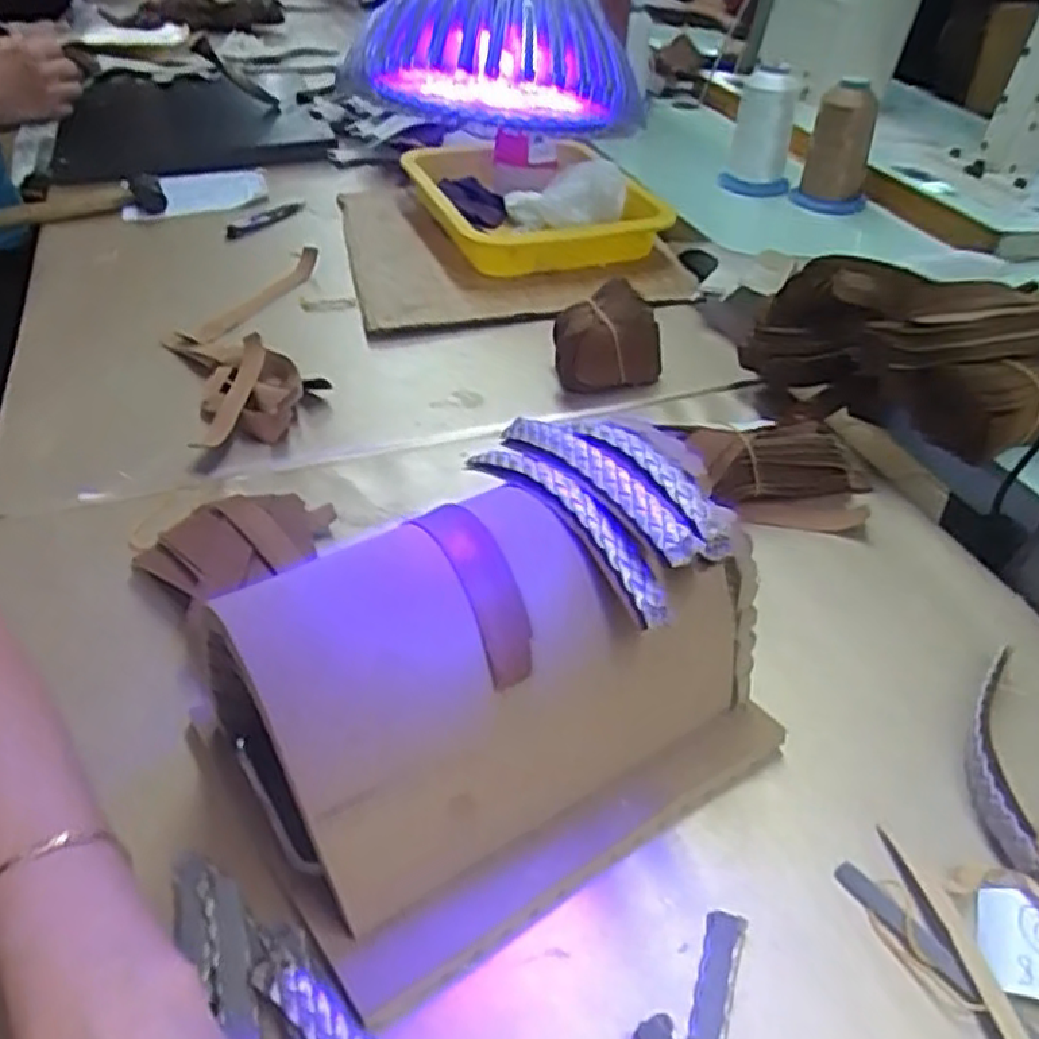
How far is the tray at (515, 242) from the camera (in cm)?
82.1
